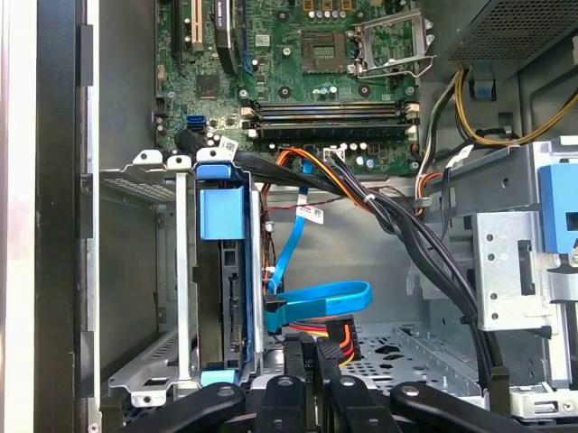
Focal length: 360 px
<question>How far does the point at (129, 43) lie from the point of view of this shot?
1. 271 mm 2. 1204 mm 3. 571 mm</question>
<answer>1. 271 mm</answer>
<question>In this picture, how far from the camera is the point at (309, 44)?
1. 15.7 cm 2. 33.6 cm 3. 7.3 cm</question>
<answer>2. 33.6 cm</answer>
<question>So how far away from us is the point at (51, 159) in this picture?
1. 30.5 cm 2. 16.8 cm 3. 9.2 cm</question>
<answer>2. 16.8 cm</answer>
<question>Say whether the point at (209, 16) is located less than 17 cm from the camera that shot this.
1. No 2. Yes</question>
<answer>1. No</answer>
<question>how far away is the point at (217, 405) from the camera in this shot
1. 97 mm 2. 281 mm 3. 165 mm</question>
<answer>1. 97 mm</answer>
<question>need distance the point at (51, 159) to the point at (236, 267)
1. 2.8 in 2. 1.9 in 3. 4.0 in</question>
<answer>3. 4.0 in</answer>
